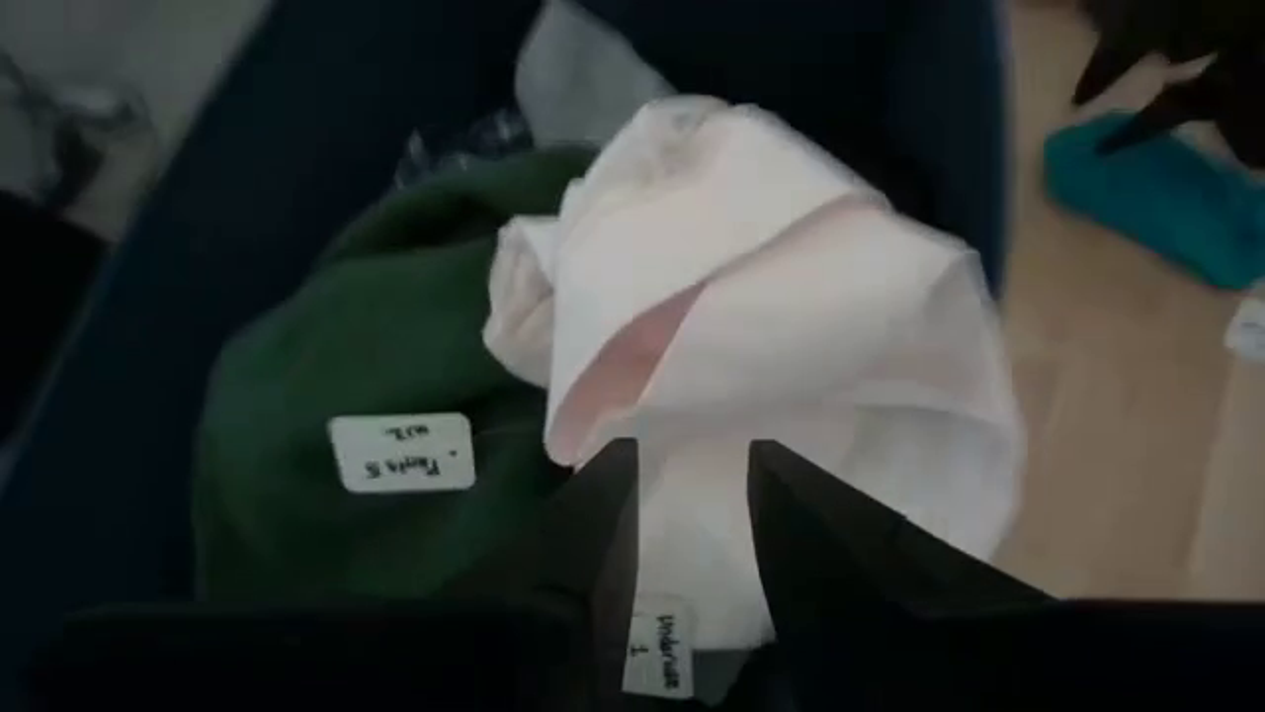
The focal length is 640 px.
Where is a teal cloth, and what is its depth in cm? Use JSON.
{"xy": [1171, 196], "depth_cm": 40.7}
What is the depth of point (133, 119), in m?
1.937
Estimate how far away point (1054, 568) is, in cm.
36.2
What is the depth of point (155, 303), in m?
0.252
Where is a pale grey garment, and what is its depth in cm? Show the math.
Location: (586, 82)
Endpoints: (528, 126), (621, 37)
Size in the image = sqrt((621 - 528)^2 + (126 - 37)^2) = 129 px
Physical size: about 6.7 cm
Depth = focal length * physical size / size in the image = 640 * 6.7 / 129 = 33.2 cm
